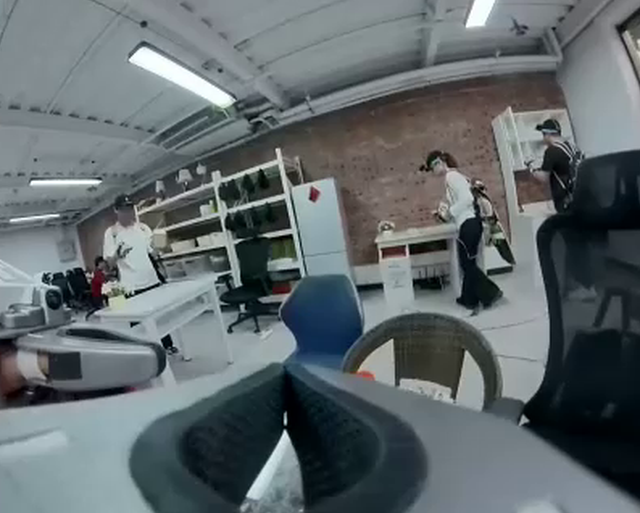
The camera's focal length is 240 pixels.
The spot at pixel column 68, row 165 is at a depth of 2.5 m.
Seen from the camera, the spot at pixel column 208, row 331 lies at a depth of 2.6 m.
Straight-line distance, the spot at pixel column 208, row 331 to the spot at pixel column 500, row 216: 3.9 m.
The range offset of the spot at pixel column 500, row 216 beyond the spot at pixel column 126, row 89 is 1.1 m.
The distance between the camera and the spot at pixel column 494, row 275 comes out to 2.9 m.
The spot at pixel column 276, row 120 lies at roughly 2.9 m from the camera.
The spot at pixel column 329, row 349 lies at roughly 1.2 m from the camera.
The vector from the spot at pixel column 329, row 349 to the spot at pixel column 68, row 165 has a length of 4.6 m.
